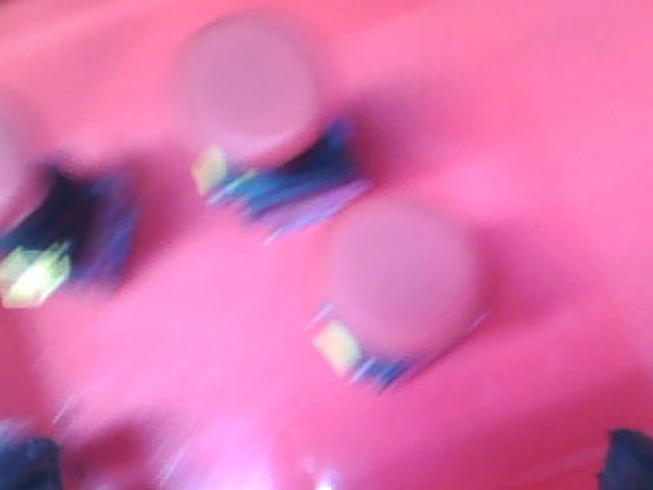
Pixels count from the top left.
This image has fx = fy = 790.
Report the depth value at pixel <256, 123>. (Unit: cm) ~18.3 cm
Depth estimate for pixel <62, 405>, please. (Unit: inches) ~9.7 in
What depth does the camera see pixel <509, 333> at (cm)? ~24.3 cm
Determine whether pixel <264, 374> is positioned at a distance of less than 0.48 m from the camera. Yes
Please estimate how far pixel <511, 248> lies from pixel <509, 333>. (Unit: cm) ~2.7 cm
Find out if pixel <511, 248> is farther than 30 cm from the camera No
